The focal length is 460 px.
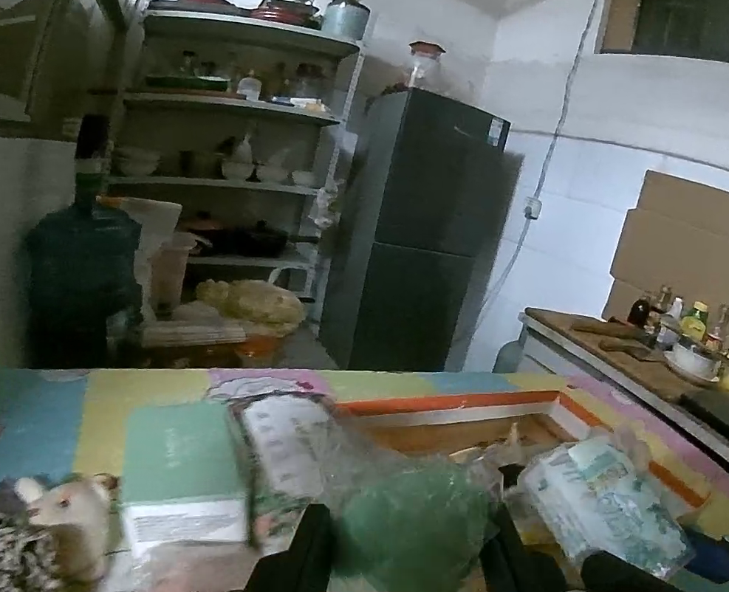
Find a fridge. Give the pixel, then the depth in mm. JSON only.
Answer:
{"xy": [420, 229], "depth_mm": 2060}

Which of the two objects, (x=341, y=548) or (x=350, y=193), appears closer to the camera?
(x=341, y=548)

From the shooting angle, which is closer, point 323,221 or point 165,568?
point 165,568

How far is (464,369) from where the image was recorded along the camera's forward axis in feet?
8.164

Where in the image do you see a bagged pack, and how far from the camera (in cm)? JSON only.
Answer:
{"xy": [286, 443], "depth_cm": 25.7}

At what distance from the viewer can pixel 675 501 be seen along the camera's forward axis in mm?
306

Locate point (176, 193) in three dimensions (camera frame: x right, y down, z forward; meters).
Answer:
(-0.864, -0.509, 1.943)

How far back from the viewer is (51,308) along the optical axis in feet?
2.663

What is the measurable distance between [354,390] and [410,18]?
2445mm

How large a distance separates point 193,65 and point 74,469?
2.104 meters

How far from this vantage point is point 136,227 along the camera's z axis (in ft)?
3.026

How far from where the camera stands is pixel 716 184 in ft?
4.105

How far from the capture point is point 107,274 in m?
0.861

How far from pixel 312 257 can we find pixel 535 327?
1120 millimetres

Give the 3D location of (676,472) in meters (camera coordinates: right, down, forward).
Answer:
(0.369, 0.190, 0.411)

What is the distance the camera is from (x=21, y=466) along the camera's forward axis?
25.1cm

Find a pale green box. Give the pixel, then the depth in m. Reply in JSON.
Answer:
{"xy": [185, 465], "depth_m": 0.207}

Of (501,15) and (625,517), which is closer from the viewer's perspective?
(625,517)

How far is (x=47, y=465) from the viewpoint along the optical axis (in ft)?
0.859

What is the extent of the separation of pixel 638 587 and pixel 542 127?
2315 millimetres
